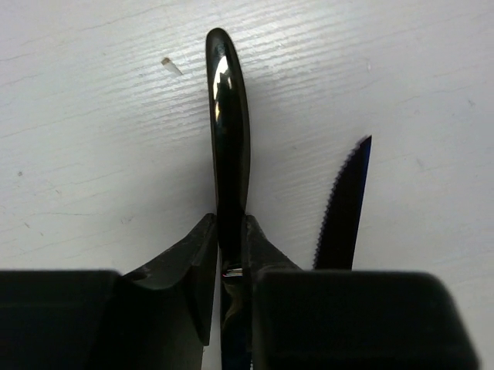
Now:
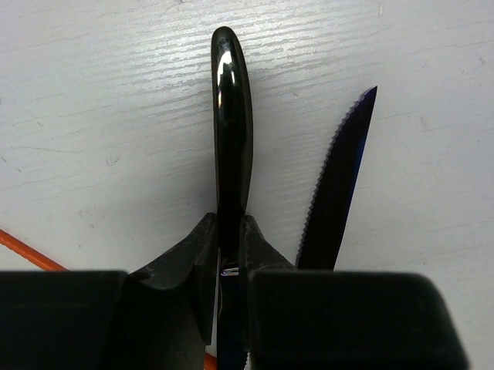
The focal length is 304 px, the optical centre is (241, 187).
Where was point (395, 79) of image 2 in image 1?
[388, 125]
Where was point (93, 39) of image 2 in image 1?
[101, 113]
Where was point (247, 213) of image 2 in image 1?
on the gripper
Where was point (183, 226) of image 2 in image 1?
hidden
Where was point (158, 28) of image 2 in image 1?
[160, 98]
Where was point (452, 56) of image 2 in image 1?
[442, 101]
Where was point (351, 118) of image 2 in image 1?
[349, 165]
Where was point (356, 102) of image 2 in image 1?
[352, 150]
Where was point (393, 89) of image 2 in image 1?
[387, 135]
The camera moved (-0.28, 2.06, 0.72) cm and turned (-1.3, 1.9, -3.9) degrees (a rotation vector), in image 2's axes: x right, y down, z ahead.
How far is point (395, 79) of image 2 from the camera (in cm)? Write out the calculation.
In image 1: (388, 125)
Lens distortion: small
Corrected for the turn = (388, 125) rotated by (1.3, -1.9, 3.9) degrees = (380, 129)
Parallax in y = 129 - 79 = 50 px
Pixels from centre = 129 - 187 = -58 px
Depth = (focal length * move down - pixels from centre * move ahead) / parallax = (304 * 2.06 - (-58) * 0.72) / 50 = (626.24 - (-41.76)) / 50 = 668 / 50 = 13.4 cm
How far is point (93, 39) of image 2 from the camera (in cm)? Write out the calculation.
In image 1: (101, 113)
Lens distortion: small
Corrected for the turn = (101, 113) rotated by (1.3, -1.9, 3.9) degrees = (93, 94)
Parallax in y = 94 - 39 = 55 px
Pixels from centre = 94 - 187 = -93 px
Depth = (focal length * move down - pixels from centre * move ahead) / parallax = (304 * 2.06 - (-93) * 0.72) / 55 = (626.24 - (-66.96)) / 55 = 693.2 / 55 = 12.6 cm
